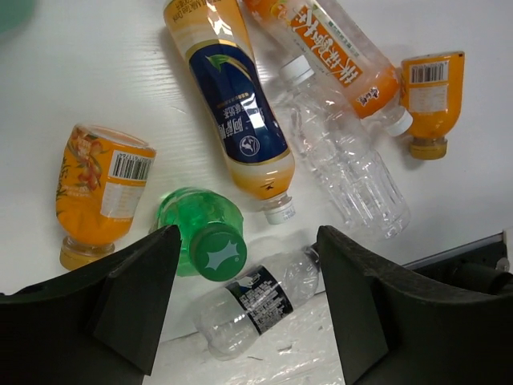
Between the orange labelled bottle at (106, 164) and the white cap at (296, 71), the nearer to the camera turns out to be the orange labelled bottle.
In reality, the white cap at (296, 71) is 3 cm wide.
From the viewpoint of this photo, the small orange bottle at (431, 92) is 33 cm away.
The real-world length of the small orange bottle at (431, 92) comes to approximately 12 cm.
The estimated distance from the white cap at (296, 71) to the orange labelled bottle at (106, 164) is 19 cm.
